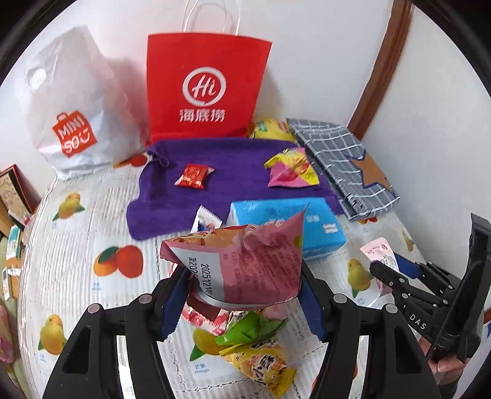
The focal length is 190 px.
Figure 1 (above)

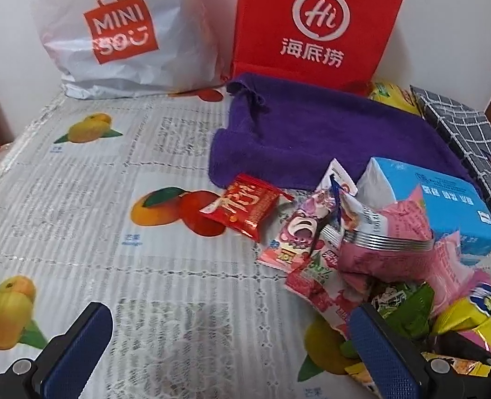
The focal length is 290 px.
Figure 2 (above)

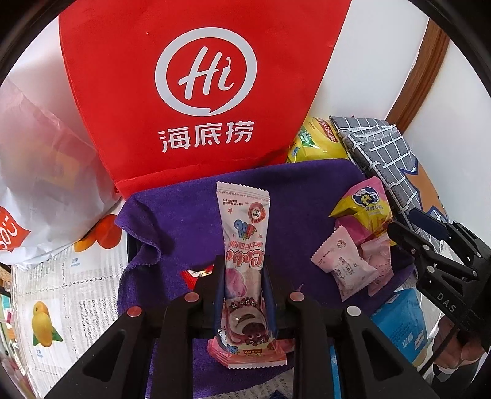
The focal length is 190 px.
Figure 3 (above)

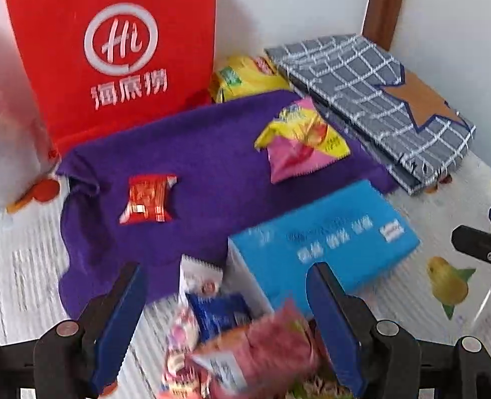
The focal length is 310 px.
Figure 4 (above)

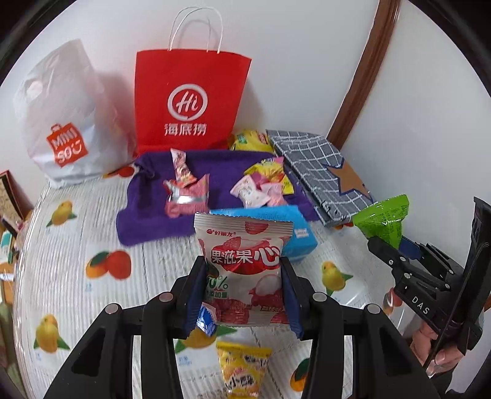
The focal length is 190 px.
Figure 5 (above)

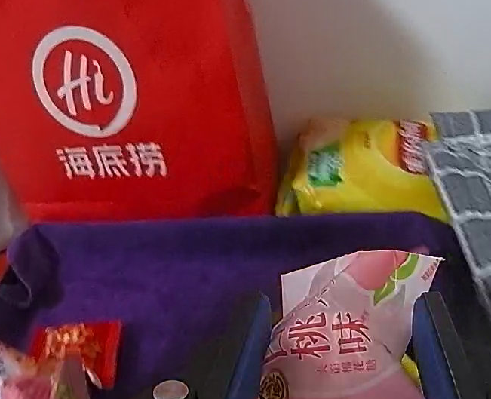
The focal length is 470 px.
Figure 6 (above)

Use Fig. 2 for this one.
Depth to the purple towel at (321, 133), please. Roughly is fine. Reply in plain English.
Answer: The purple towel at (321, 133) has a depth from the camera of 37 cm.
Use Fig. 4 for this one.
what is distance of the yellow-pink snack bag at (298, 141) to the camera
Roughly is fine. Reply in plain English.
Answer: The z-distance from the camera to the yellow-pink snack bag at (298, 141) is 34 cm.
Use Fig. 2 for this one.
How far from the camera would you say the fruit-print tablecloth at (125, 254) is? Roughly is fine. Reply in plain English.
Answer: The z-distance from the camera to the fruit-print tablecloth at (125, 254) is 20 cm.
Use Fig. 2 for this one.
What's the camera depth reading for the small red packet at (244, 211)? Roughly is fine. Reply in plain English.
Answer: The distance between the lens and the small red packet at (244, 211) is 22 cm.
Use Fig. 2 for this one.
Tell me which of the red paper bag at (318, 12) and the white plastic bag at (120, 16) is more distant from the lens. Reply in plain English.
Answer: Comparing the white plastic bag at (120, 16) and the red paper bag at (318, 12), the more distant object is the red paper bag.
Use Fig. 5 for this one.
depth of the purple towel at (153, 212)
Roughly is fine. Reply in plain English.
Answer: The purple towel at (153, 212) has a depth from the camera of 30 cm.
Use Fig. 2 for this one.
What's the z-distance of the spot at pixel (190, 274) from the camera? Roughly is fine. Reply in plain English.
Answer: The distance from the camera to the spot at pixel (190, 274) comes out to 20 cm.
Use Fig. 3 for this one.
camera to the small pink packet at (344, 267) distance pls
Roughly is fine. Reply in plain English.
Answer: From where the picture was taken, the small pink packet at (344, 267) is about 17 cm away.
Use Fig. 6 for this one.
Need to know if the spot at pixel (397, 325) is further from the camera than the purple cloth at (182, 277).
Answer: No
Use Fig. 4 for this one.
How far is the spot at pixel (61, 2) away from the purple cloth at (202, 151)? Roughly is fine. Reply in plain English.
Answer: The vector from the spot at pixel (61, 2) to the purple cloth at (202, 151) has a length of 25 cm.
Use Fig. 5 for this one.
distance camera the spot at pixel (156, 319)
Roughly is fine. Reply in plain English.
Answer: Looking through the camera, the spot at pixel (156, 319) is about 6 cm away.
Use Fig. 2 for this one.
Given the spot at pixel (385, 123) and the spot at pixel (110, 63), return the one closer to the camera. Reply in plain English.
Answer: For the spot at pixel (385, 123) versus the spot at pixel (110, 63), closer to the camera is the spot at pixel (110, 63).
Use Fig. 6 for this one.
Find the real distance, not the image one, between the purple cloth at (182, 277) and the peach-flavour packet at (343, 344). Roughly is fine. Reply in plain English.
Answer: Measured point to point, the purple cloth at (182, 277) and the peach-flavour packet at (343, 344) are 25 cm apart.
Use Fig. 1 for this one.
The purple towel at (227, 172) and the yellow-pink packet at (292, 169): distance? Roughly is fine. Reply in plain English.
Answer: From the purple towel at (227, 172) to the yellow-pink packet at (292, 169) it is 13 cm.
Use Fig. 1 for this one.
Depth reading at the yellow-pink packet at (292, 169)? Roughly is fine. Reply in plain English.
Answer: The range from the camera to the yellow-pink packet at (292, 169) is 34 cm.
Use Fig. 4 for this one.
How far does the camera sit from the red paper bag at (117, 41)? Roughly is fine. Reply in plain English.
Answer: The picture puts the red paper bag at (117, 41) at a depth of 28 cm.
